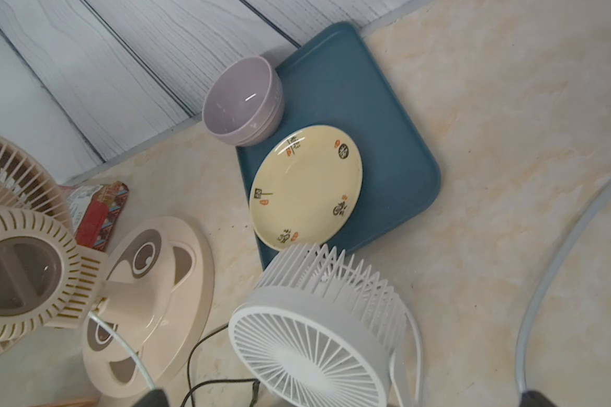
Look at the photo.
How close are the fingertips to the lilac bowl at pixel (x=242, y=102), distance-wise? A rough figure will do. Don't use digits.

Four hundred forty-six millimetres

